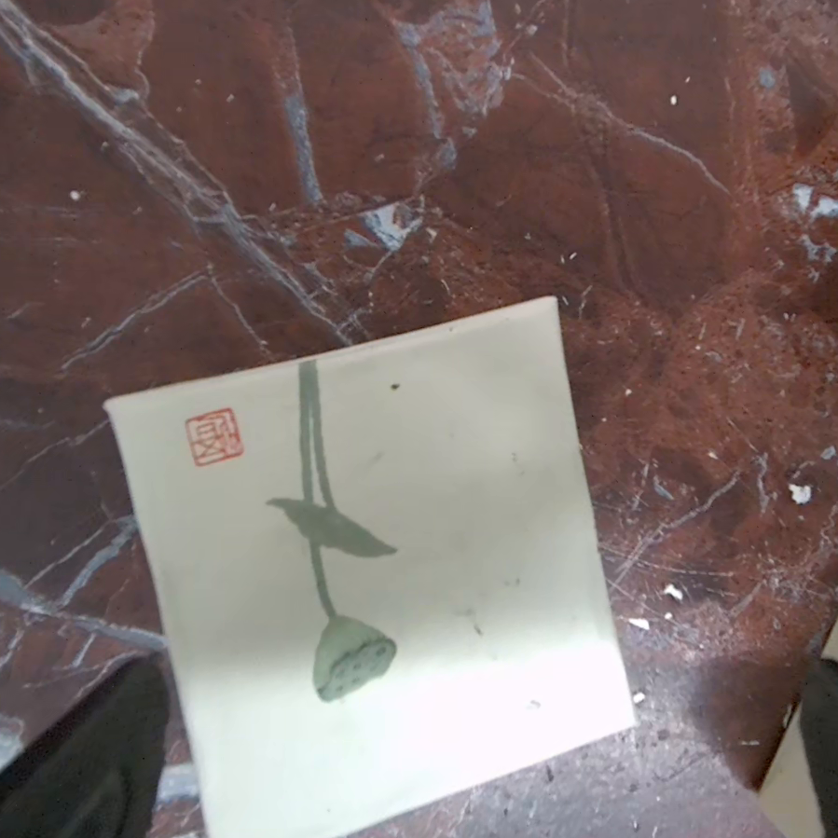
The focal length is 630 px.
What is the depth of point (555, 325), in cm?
13.1
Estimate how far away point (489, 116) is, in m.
0.15
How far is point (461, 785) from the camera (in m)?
0.13
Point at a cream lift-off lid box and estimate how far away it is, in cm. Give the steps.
Position in the image: (365, 504)
Edges: (331, 353), (433, 800)
Size in pixels = √((433 − 331)² + (800 − 353)²) = 458 px
Real size ≈ 8.6 cm
Depth = focal length × real size ÷ size in pixels = 630 × 8.6 ÷ 458 = 11.8 cm
